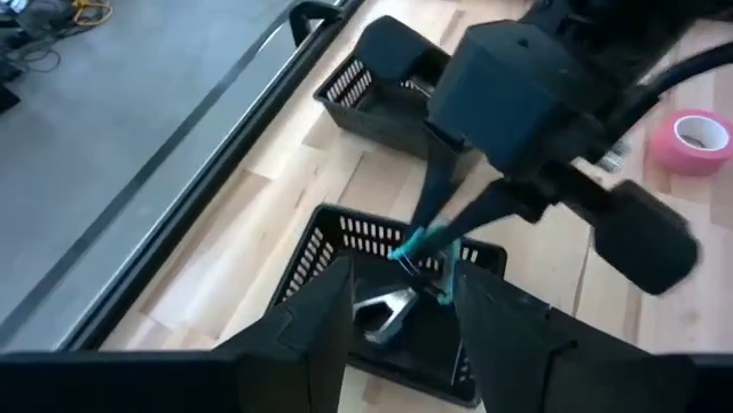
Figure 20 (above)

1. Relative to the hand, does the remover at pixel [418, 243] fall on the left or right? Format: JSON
{"estimate": "right"}
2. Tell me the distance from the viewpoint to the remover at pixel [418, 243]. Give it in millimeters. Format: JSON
{"estimate_mm": 223}
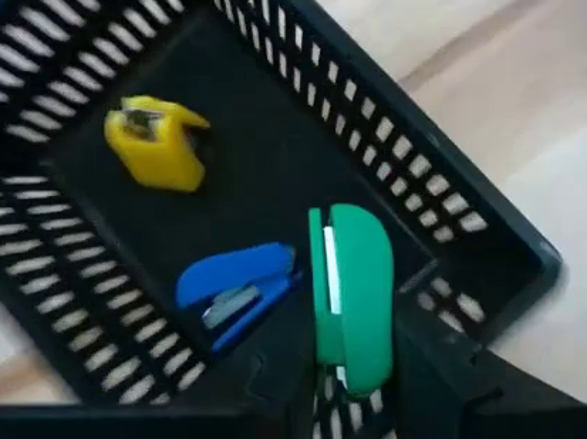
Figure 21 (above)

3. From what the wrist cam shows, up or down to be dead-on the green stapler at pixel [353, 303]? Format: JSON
{"estimate": "up"}
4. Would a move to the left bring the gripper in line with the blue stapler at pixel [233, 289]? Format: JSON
{"estimate": true}
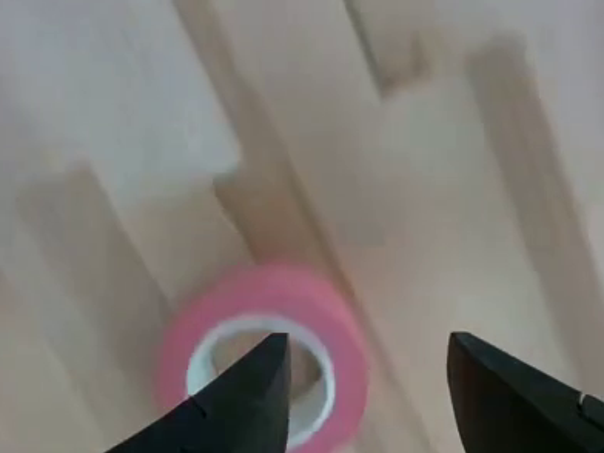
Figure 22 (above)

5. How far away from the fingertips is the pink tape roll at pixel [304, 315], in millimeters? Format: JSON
{"estimate_mm": 33}
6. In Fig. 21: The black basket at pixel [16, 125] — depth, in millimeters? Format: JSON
{"estimate_mm": 158}
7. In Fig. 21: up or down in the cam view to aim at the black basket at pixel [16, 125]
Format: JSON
{"estimate": "up"}
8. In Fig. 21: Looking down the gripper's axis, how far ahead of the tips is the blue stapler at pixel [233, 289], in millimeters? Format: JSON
{"estimate_mm": 42}
